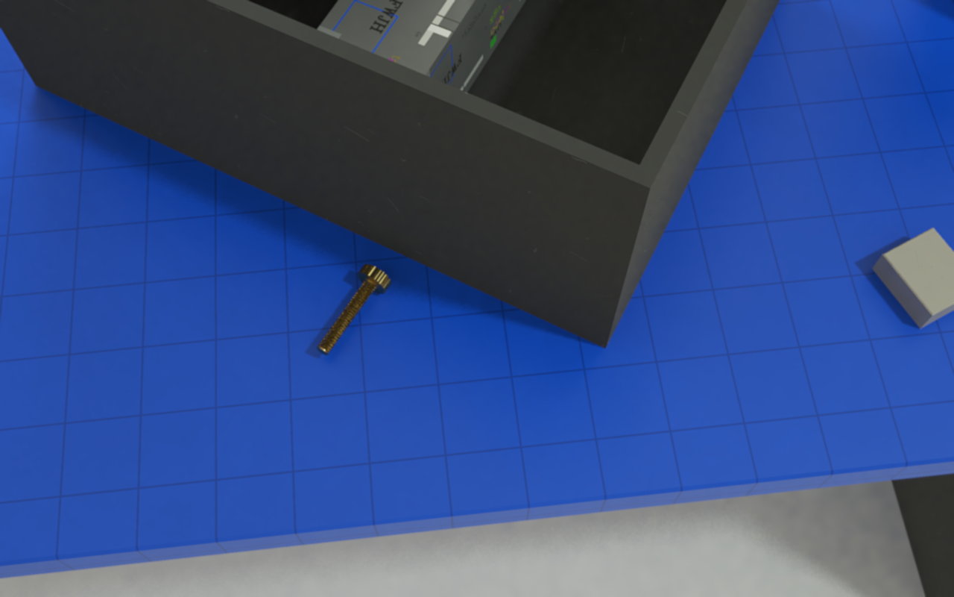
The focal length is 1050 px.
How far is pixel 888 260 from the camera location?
1.958ft

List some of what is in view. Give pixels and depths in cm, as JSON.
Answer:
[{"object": "block", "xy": [920, 276], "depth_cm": 59.2}]

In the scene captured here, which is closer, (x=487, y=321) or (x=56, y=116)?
(x=487, y=321)

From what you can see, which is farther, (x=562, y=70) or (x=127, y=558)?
(x=562, y=70)

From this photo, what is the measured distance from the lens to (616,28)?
2.263 feet

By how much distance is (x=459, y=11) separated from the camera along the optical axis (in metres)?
0.606

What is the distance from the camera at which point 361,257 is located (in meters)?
0.618

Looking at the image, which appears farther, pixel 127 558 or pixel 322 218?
pixel 322 218

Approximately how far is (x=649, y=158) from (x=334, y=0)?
335 millimetres

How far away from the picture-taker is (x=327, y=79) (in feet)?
1.615

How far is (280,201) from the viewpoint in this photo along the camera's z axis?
636mm

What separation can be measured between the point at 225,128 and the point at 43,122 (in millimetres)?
150

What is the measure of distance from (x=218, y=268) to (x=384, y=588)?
35.09 inches

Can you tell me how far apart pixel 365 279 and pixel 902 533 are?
3.648ft

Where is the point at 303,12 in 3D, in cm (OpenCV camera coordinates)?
(-11.5, -18.9, 69.6)

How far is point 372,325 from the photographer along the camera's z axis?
599 millimetres

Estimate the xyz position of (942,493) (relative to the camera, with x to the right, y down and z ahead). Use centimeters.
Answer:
(58.8, 24.6, 132.6)

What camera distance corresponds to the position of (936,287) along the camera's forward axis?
0.589 meters
